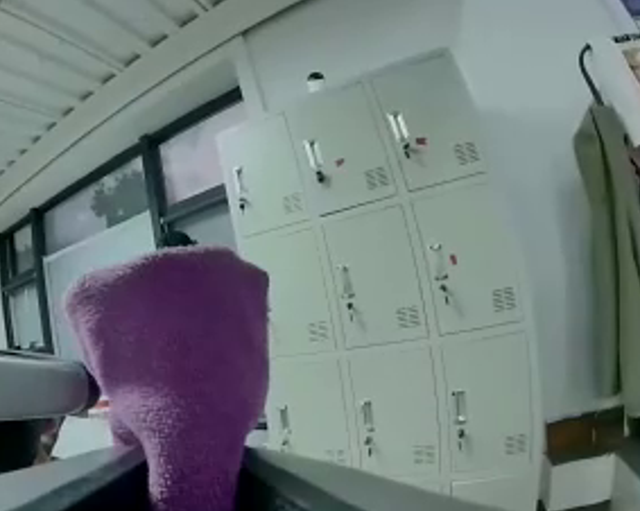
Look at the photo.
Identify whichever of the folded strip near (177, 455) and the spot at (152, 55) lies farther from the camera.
the spot at (152, 55)
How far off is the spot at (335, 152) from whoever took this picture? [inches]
48.2 inches
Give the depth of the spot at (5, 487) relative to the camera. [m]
0.044 metres
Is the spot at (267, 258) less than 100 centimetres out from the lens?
no
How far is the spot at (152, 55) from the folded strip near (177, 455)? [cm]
253.5 centimetres
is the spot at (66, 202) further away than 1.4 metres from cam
yes
